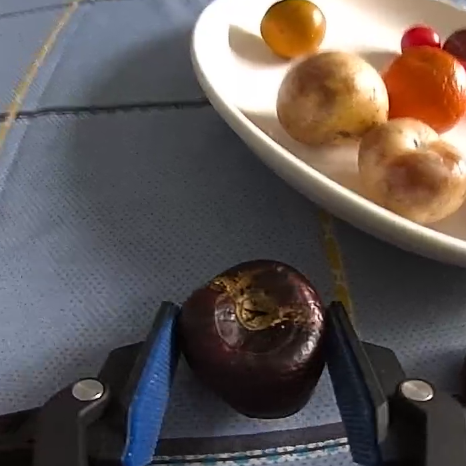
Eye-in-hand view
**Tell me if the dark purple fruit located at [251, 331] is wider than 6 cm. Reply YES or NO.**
NO

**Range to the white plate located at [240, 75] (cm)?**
approximately 20.1 cm

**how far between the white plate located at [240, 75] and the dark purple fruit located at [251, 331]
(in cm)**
approximately 13.9 cm

